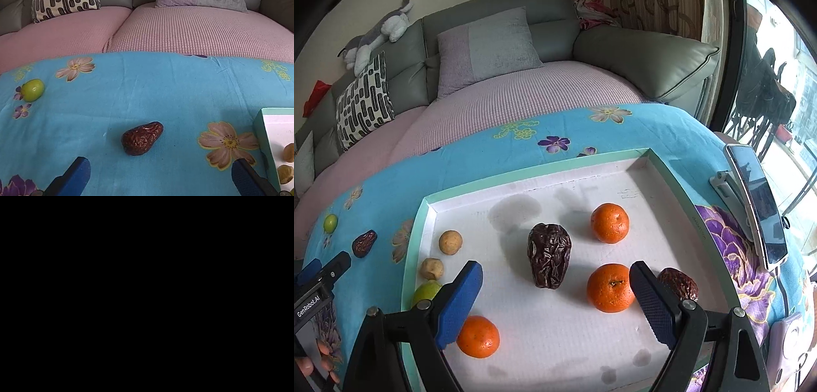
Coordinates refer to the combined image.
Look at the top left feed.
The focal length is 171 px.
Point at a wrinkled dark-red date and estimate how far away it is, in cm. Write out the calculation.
Position in the image: (142, 142)
Edge pixels: (138, 126), (149, 150)
Size in pixels = √((149 − 138)² + (150 − 126)²) = 26 px
Physical size ≈ 3.0 cm
Depth = focal length × physical size ÷ size in pixels = 171 × 3.0 ÷ 26 = 19.7 cm
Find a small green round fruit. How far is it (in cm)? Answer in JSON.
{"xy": [32, 90], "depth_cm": 24.6}
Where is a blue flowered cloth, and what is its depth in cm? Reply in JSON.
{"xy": [157, 93], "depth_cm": 26.3}
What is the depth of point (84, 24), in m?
0.517
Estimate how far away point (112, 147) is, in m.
0.202
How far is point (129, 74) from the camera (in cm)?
29.4
